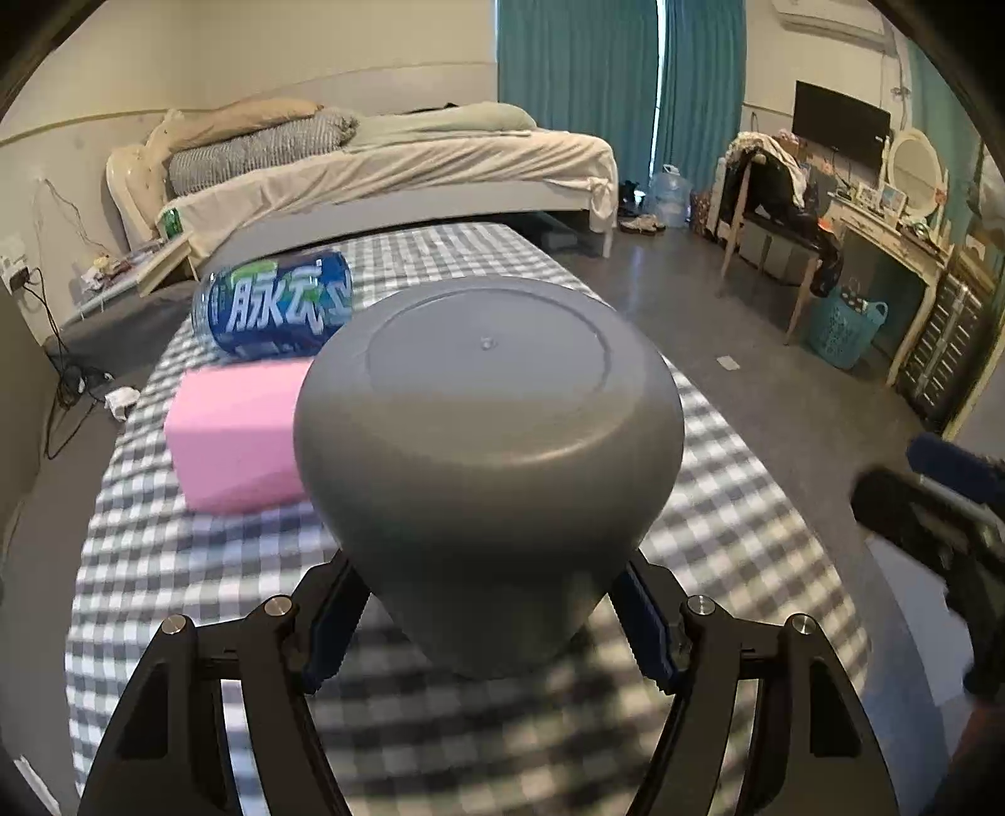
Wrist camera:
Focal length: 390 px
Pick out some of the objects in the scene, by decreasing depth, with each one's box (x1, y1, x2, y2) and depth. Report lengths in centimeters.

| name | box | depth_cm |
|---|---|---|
| large water jug | [646, 164, 692, 228] | 221.2 |
| bed | [106, 110, 617, 275] | 121.5 |
| wooden chair | [717, 153, 820, 345] | 109.5 |
| gray pillow | [168, 108, 359, 196] | 107.9 |
| pink box | [165, 359, 312, 513] | 12.1 |

